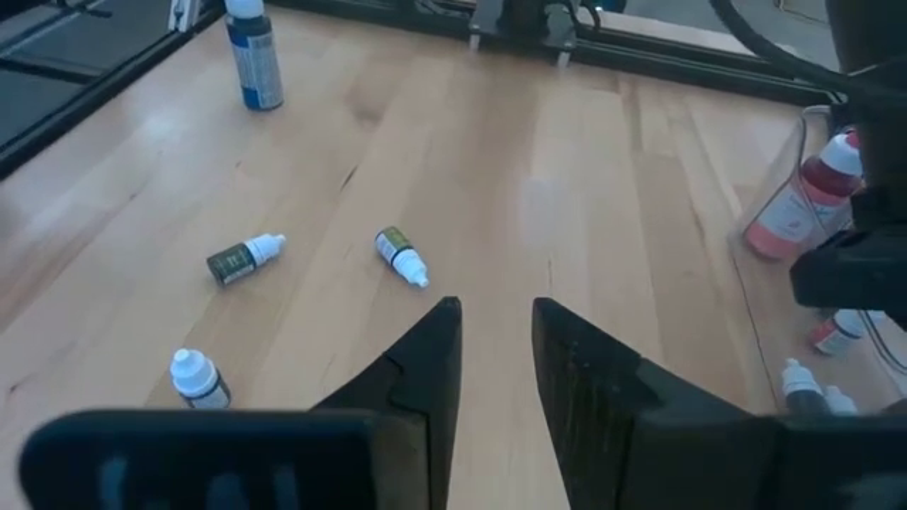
- Reading the image line by line, starting at the top like a page of text, which of the white cap @ 193,373 or the bottle @ 250,33 comes later?
- The white cap
- Which of the white cap @ 193,373 or the bottle @ 250,33 could a straight wire from the camera reach only using the longer length?
- The bottle
